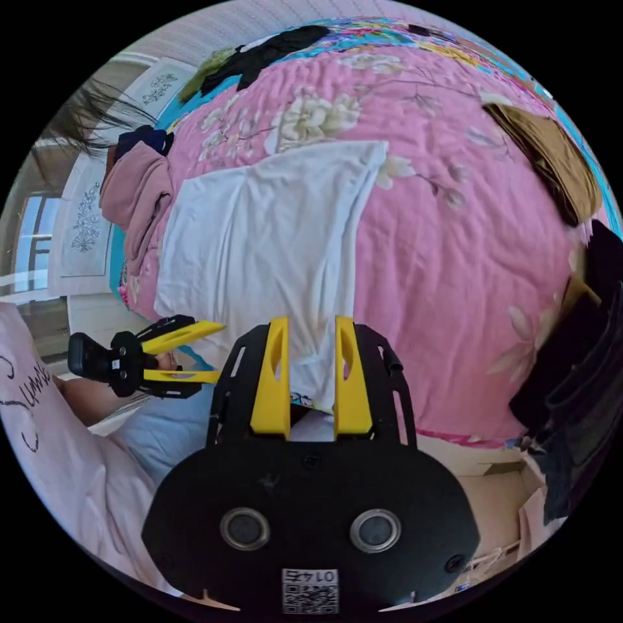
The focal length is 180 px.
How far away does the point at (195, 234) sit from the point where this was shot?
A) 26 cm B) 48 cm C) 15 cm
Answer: A)
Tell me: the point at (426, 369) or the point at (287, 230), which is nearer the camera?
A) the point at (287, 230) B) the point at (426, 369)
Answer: B)
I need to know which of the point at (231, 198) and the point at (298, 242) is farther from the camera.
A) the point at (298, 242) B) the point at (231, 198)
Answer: B)
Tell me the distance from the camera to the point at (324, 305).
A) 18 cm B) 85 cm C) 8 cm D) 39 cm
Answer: A)
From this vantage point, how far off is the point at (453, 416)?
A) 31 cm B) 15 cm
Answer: B)
